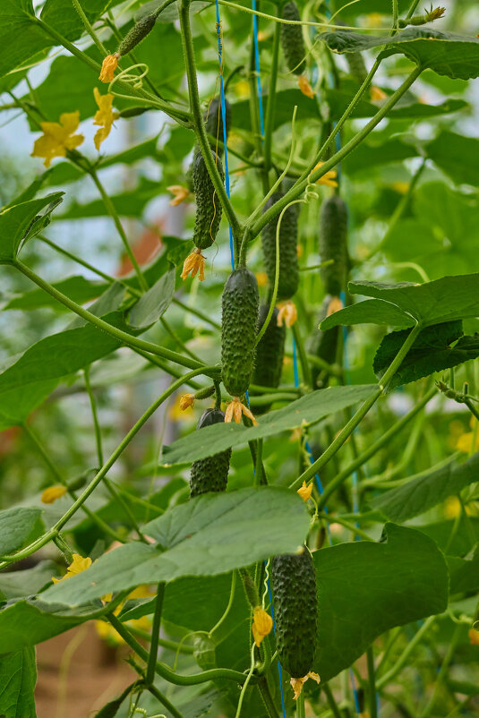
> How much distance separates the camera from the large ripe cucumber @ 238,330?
94 centimetres from the camera.
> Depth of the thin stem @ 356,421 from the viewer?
97 centimetres, roughly.
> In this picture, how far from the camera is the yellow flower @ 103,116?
Approximately 115 centimetres.
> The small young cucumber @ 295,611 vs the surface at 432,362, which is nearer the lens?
The nearer one is the small young cucumber @ 295,611.
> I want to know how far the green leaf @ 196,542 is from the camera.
It's roughly 85 centimetres from the lens.
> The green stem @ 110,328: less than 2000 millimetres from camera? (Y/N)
Y
